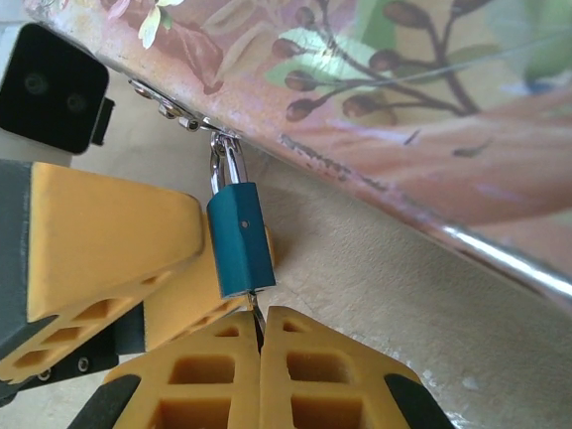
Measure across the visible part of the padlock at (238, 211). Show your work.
True size ~ 1.4 cm
Edges: (208, 217), (260, 208)
Size in pixels = sqrt((260 - 208)**2 + (217 - 208)**2) = 53 px
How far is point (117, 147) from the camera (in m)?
0.266
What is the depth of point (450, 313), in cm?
10.8
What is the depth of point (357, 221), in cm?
13.3
